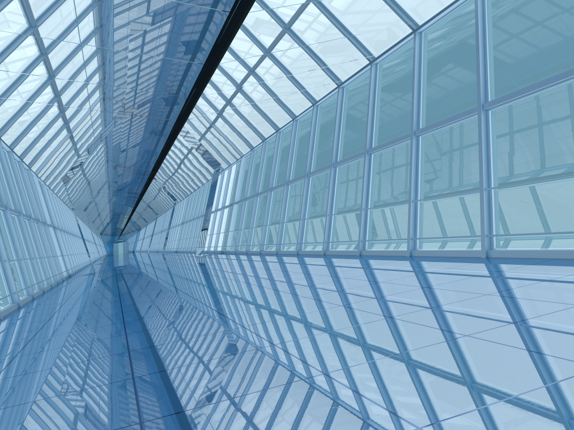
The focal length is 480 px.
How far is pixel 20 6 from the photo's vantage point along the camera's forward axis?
5.86 metres

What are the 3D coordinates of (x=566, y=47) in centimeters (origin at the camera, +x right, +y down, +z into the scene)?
(3107, -1790, 5023)

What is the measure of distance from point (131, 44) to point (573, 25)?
58.2 m

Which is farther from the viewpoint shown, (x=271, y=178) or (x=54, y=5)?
(x=271, y=178)

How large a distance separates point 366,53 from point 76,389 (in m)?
8.89

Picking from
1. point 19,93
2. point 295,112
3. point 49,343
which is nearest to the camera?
point 49,343

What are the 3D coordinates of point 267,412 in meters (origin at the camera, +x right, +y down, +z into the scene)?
(-0.09, 0.90, 2.69)

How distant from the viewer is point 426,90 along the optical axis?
44.9 meters

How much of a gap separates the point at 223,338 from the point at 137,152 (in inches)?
475

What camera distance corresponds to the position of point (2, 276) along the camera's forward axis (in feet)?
117

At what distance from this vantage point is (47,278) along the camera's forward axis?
1651 cm

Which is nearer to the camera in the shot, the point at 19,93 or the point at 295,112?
the point at 19,93

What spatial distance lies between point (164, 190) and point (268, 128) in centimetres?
1402

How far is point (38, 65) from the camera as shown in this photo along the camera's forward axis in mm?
8086

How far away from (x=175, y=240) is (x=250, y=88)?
34112 mm

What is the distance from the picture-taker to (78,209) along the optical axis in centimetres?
4035

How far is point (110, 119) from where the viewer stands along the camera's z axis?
1157cm

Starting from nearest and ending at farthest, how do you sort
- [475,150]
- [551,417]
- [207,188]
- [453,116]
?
1. [551,417]
2. [453,116]
3. [207,188]
4. [475,150]

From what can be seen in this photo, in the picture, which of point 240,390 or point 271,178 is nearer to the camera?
point 240,390

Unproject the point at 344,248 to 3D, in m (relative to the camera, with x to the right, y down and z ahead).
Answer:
(3.86, 2.07, 34.54)

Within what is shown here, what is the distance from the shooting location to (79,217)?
40620mm

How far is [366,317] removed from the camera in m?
4.55

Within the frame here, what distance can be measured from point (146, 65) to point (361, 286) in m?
4.87
